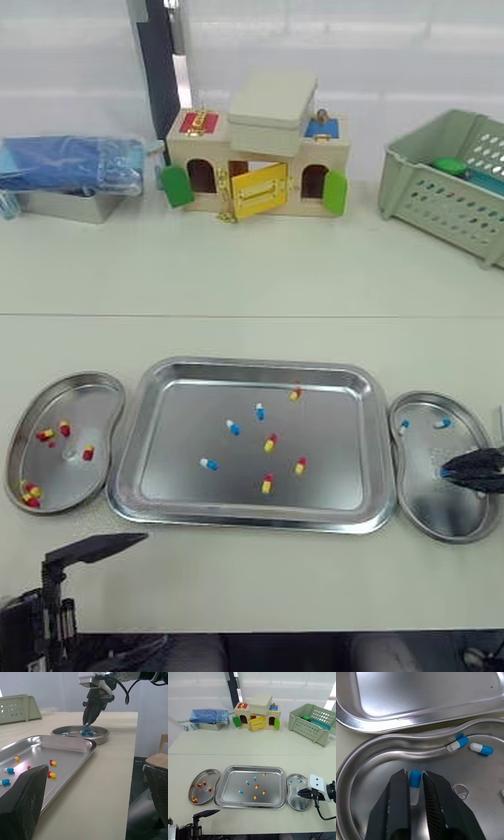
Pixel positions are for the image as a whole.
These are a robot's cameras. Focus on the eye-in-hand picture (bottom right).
**Question:** From this vantage point, how far off is the blue-white capsule at (414, 781), in m? Return JSON.
**Answer:** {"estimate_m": 0.125}

**Question:** From this vantage point, how far off is pixel (357, 782), in m? Return JSON.
**Answer:** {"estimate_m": 0.135}

**Question:** From this vantage point, how far off is pixel (404, 756), in m? Return JSON.
**Answer:** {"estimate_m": 0.151}

**Question:** From this vantage point, how far off is pixel (342, 683), in m? Return JSON.
**Answer:** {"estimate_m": 0.161}

**Question:** From this vantage point, how far off is pixel (497, 746), in m? Return JSON.
**Answer:** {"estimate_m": 0.165}

**Question:** From this vantage point, how far off is pixel (369, 729), in m? Return JSON.
**Answer:** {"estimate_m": 0.135}

**Question:** which is deeper pixel (413, 749) or pixel (337, 818)
Return JSON.
**Answer:** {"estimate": "pixel (413, 749)"}

